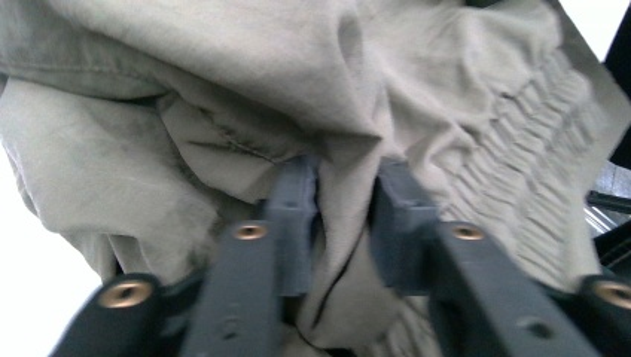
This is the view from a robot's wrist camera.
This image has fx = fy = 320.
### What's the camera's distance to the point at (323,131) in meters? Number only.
0.094

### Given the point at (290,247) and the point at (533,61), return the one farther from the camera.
point at (533,61)

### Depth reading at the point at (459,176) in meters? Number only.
0.147

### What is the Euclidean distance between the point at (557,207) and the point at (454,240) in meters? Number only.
0.136

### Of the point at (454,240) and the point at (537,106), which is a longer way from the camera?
point at (537,106)

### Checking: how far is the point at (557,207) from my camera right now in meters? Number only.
0.163

